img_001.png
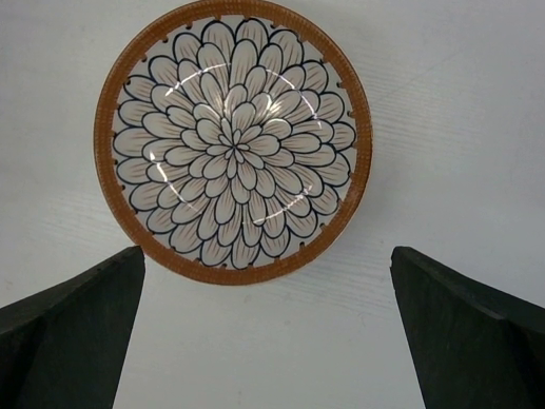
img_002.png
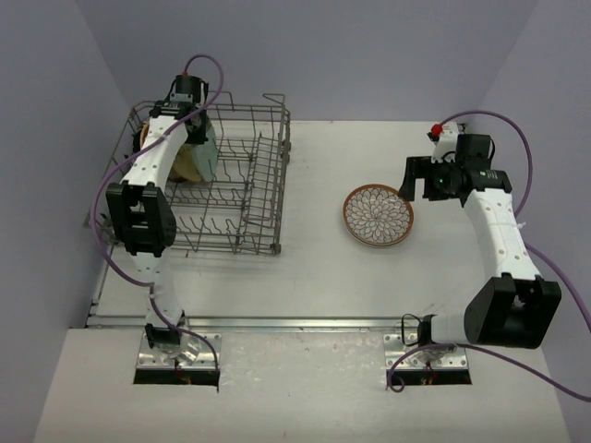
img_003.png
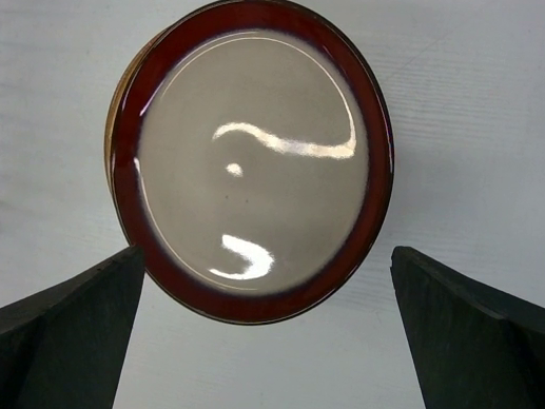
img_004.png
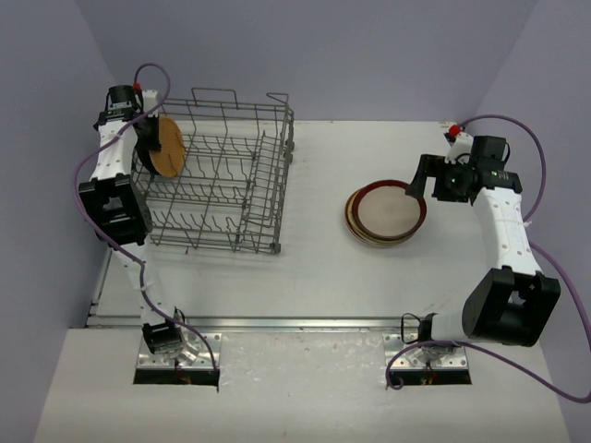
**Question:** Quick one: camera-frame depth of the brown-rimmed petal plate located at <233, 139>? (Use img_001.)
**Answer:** 0.313 meters

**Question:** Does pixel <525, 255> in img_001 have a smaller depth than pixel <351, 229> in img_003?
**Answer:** no

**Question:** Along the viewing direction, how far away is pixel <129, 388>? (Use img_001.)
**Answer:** 0.381 meters

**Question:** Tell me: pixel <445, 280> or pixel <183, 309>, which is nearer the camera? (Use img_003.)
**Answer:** pixel <445, 280>

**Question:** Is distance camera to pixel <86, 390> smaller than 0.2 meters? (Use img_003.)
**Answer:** yes

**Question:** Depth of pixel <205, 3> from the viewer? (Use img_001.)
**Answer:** 0.276 meters

